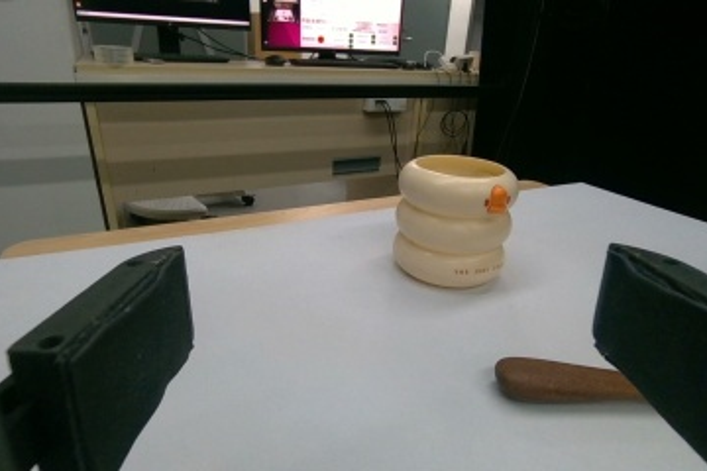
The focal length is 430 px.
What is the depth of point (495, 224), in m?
0.348
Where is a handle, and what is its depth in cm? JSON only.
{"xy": [535, 379], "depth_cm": 24.3}
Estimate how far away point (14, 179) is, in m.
1.181
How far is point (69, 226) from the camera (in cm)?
129.0
